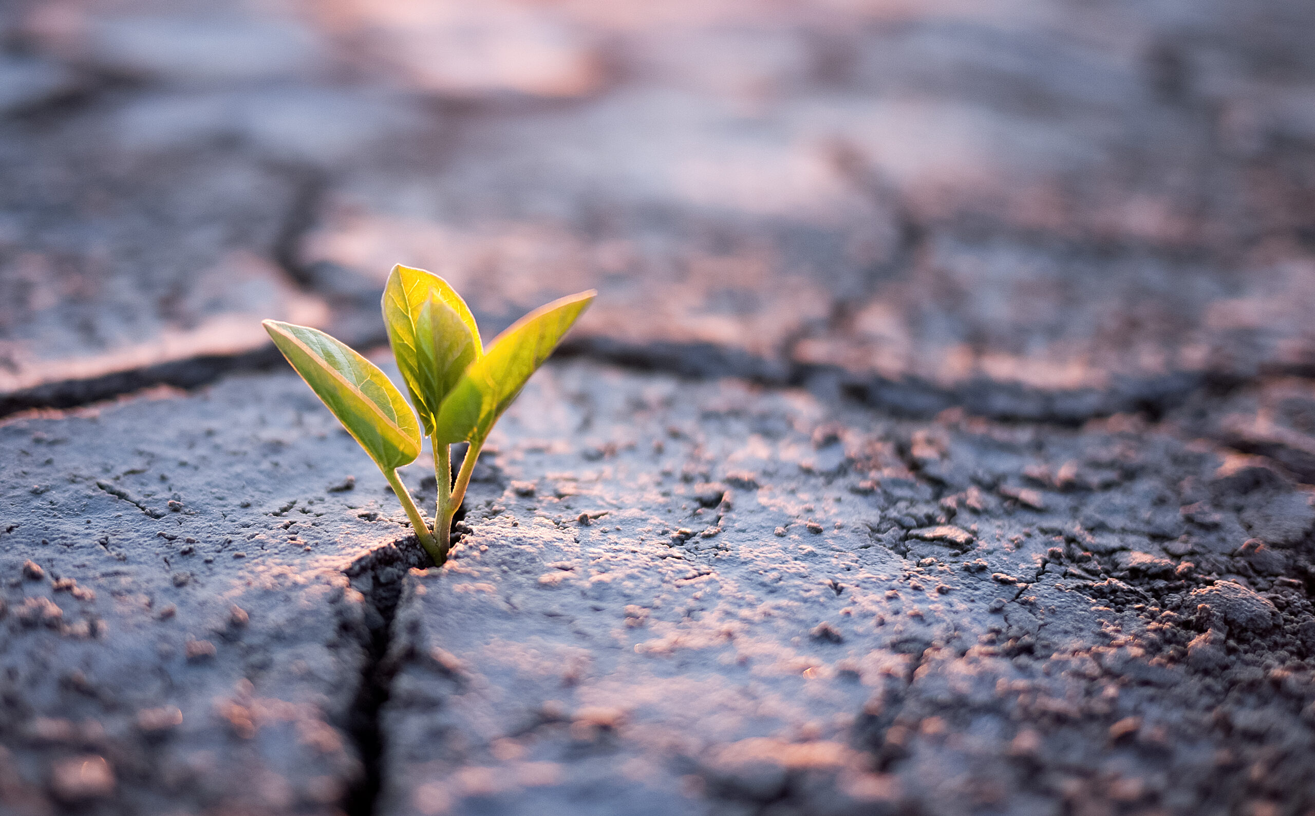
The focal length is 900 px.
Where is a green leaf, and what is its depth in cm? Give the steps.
Position in the image: (429, 336)
Opposite edges: (416, 269), (433, 432)
Apparent size = sqrt((433 - 416)^2 + (432 - 269)^2) = 164 px
Real size ≈ 2.7 cm
Distance = focal length * real size / apparent size = 900 * 2.7 / 164 = 14.8 cm
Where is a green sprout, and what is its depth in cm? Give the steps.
Position in the image: (431, 383)
Opposite edges: (339, 420), (595, 294)
Apparent size = sqrt((595 - 339)^2 + (420 - 294)^2) = 285 px
Real size ≈ 4.6 cm
Distance = focal length * real size / apparent size = 900 * 4.6 / 285 = 14.5 cm
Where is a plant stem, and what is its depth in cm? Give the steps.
Position in the image: (442, 496)
Opposite edges: (435, 433), (442, 562)
Apparent size = sqrt((442 - 435)^2 + (562 - 433)^2) = 129 px
Real size ≈ 2.2 cm
Distance = focal length * real size / apparent size = 900 * 2.2 / 129 = 15.3 cm
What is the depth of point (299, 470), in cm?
18.0
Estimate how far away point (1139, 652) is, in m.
0.151
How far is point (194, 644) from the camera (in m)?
0.138
